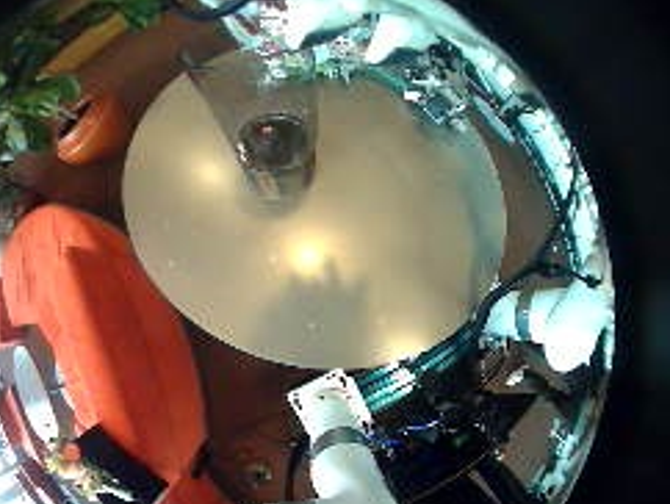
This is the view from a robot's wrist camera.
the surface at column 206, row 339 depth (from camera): 84 cm
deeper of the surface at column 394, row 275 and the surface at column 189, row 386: the surface at column 189, row 386
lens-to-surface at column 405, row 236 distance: 39 cm
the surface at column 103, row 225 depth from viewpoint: 77 cm
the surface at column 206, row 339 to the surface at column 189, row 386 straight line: 27 cm
